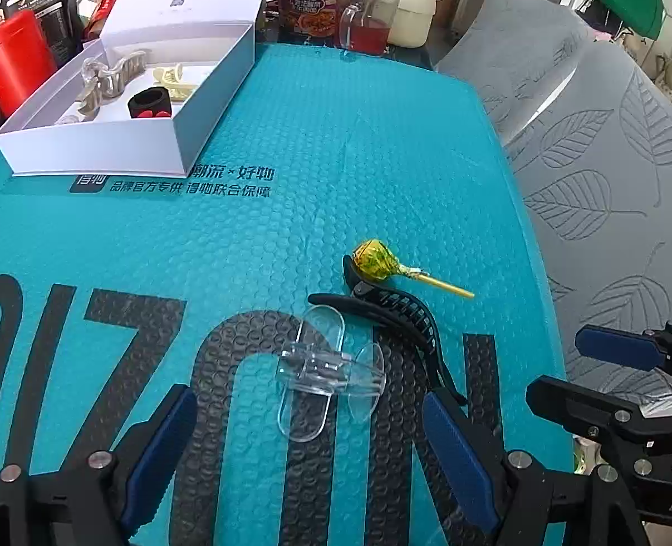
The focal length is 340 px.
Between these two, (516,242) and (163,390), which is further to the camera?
(516,242)

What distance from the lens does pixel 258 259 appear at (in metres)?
0.218

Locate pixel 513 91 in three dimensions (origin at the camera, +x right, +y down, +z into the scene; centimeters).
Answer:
(35.3, -35.9, 53.7)

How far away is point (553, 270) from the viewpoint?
0.347 metres

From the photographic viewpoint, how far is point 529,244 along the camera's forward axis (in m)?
0.259

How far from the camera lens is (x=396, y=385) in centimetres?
18.8

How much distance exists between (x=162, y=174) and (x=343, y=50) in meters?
0.309

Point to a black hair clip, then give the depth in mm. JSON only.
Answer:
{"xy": [400, 318], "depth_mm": 193}

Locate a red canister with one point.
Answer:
(15, 59)

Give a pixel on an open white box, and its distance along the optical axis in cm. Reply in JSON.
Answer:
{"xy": [196, 104], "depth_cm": 23.4}

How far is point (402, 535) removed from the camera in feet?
0.464

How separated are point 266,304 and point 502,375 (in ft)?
0.523

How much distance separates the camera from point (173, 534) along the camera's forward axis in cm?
12.3

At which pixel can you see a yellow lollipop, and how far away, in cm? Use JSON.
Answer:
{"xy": [375, 261], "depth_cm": 20.4}

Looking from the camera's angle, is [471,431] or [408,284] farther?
[408,284]

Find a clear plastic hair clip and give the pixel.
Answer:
[327, 374]

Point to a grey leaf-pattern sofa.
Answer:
[642, 142]

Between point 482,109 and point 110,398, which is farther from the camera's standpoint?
point 482,109

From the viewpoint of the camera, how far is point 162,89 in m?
0.272

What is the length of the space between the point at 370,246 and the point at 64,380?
8.25 inches

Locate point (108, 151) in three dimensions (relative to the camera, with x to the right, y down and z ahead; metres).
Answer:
(-0.182, -0.104, 0.222)

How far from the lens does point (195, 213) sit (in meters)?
0.231

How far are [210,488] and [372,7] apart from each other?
512mm
